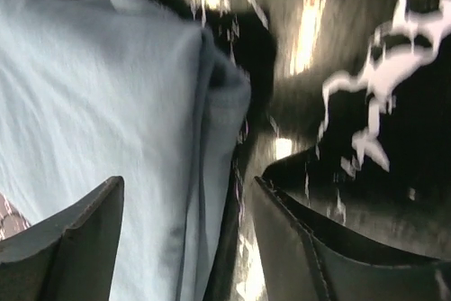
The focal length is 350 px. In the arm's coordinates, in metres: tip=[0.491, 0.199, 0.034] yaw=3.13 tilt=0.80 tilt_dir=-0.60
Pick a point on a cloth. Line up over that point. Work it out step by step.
Cloth: pixel (94, 87)
Where the gripper would land: (186, 182)
Error right in the picture: about -0.040 m
Error up in the picture: about 0.036 m
Picture right, in the arm's axes = (cos(yaw), sin(yaw)) = (cos(3.13), sin(3.13)) = (-1.000, 0.012)
Picture up, in the arm's axes = (-sin(yaw), cos(yaw)) = (-0.012, -1.000)
Move = error right * picture right + error up * picture up = -0.040 * (-1.000, 0.012) + 0.036 * (-0.012, -1.000) = (0.040, -0.036) m
Target = tip + move = (0.491, 0.199) + (0.040, -0.036) = (0.531, 0.163) m
Length of the move = sqrt(0.040^2 + (-0.036)^2) = 0.054 m
Lined up to begin with (within 0.02 m)? 0.054 >= 0.02, so no
